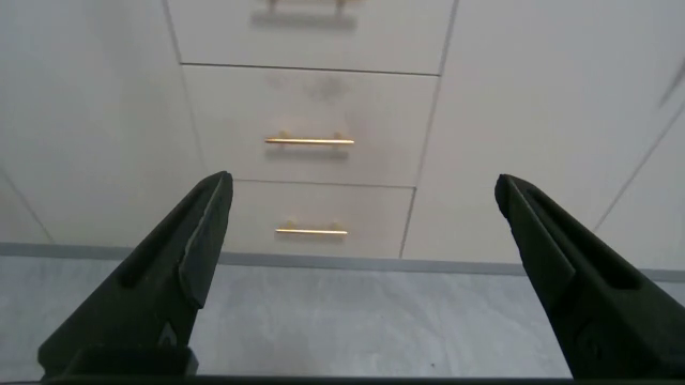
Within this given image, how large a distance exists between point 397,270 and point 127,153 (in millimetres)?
659

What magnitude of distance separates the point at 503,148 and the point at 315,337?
552 millimetres

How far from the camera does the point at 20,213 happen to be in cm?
75.6

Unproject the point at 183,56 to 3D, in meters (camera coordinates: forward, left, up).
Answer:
(0.535, 0.241, 0.210)

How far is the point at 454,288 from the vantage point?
34.50 inches

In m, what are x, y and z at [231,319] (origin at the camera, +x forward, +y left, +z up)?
(0.780, 0.243, -0.280)

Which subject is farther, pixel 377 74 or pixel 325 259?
pixel 325 259

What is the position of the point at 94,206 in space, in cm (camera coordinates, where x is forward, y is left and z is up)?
(73.8, 52.0, -2.9)

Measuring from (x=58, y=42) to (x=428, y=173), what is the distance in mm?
641

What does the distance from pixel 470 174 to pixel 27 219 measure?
0.948 m

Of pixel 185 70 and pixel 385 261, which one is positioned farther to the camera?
pixel 385 261

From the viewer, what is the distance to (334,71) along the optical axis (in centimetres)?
55.0

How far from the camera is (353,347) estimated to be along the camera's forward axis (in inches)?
30.20

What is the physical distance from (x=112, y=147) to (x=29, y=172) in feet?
0.663

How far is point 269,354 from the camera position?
29.24 inches

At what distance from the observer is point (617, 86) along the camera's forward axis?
22.10 inches

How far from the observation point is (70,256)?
2.949 feet

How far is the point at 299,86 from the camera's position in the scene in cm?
56.5

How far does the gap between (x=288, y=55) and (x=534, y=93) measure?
40.1cm

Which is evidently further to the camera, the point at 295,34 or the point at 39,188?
the point at 39,188

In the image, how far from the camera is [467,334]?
79.9 cm
